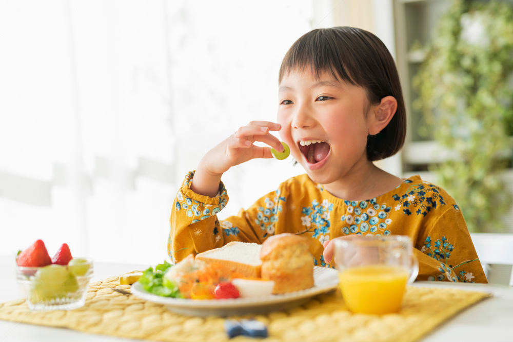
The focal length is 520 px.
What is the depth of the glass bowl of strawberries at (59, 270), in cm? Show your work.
Edges: (16, 273), (93, 273)
Physical size ≈ 10.9 cm
Size in pixels = 93 − 16 = 77 px
Depth = focal length × physical size / size in pixels = 520 × 10.9 / 77 = 73.6 cm
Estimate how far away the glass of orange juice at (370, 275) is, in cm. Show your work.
Edges: (335, 266), (418, 266)
Physical size ≈ 10.4 cm
Size in pixels = 418 − 335 = 83 px
Depth = focal length × physical size / size in pixels = 520 × 10.4 / 83 = 65.2 cm
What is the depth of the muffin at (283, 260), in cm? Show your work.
Edges: (286, 233), (286, 293)
Physical size ≈ 8.3 cm
Size in pixels = 293 − 233 = 60 px
Depth = focal length × physical size / size in pixels = 520 × 8.3 / 60 = 71.9 cm
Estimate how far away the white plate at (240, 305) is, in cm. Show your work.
Edges: (132, 294), (338, 276)
Physical size ≈ 27.1 cm
Size in pixels = √((338 − 132)² + (294 − 276)²) = 207 px
Depth = focal length × physical size / size in pixels = 520 × 27.1 / 207 = 68.1 cm
